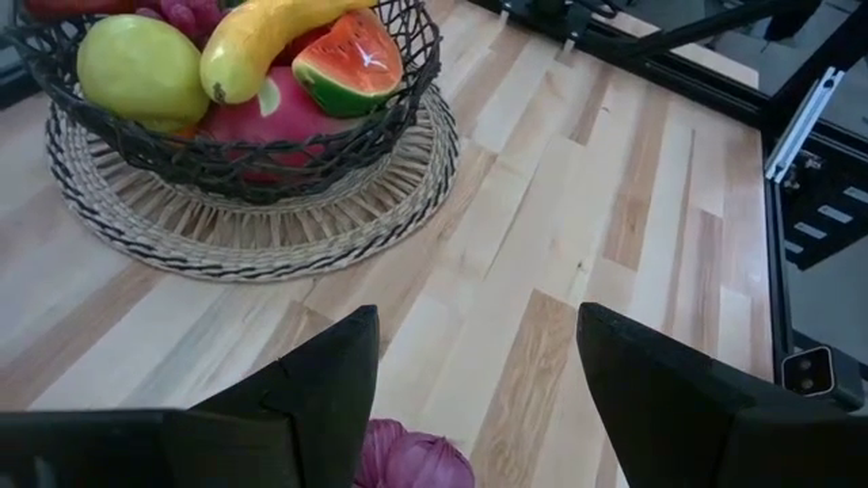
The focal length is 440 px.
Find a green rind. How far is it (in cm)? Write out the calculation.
Position in the image: (345, 102)
Opposite edges: (297, 80), (375, 106)
Size in pixels = √((375 − 297)² + (106 − 80)²) = 82 px
Actual size ≈ 6.2 cm
Depth = focal length × actual size ÷ size in pixels = 440 × 6.2 ÷ 82 = 33.3 cm
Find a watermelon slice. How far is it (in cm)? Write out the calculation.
Position in the image: (347, 68)
Opposite edges: (326, 35), (382, 101)
Size in pixels = √((382 − 326)² + (101 − 35)²) = 87 px
Actual size ≈ 6.2 cm
Depth = focal length × actual size ÷ size in pixels = 440 × 6.2 ÷ 87 = 31.4 cm
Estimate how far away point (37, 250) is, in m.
0.32
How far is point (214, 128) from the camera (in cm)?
30.7
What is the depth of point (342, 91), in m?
0.32
